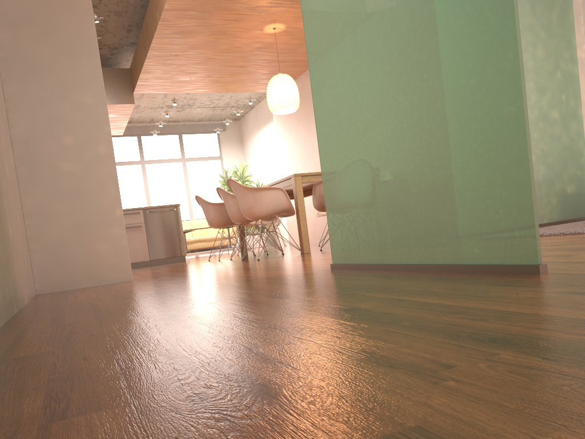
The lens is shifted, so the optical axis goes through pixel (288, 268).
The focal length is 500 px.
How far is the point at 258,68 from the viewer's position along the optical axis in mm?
7714

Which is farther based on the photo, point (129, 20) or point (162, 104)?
point (162, 104)

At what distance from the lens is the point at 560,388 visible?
57 centimetres

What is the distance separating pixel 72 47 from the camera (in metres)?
3.93

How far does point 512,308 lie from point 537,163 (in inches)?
153

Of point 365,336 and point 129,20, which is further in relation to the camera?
point 129,20

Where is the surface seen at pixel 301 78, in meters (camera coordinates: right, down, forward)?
(0.21, -3.14, 8.32)

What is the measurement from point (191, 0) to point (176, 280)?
3479 mm

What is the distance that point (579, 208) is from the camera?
15.1ft

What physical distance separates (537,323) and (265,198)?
169 inches

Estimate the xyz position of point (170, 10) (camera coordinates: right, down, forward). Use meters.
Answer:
(-1.29, -2.81, 5.50)

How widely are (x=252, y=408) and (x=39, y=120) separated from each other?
3934mm

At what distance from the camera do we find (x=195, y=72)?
7542 mm

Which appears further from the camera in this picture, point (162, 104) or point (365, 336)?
point (162, 104)

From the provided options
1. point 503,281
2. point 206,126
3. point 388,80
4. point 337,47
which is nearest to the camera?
point 503,281

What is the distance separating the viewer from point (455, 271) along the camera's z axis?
1.84 metres

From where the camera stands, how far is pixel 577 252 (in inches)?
77.3

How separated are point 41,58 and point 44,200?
1.08 meters

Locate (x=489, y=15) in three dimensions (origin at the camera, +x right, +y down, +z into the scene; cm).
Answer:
(62, -78, 155)

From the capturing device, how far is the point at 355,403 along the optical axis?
23.9 inches

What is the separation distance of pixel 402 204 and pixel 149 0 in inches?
211

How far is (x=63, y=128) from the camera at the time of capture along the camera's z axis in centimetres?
391

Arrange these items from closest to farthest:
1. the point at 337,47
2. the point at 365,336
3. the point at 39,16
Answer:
the point at 365,336
the point at 337,47
the point at 39,16
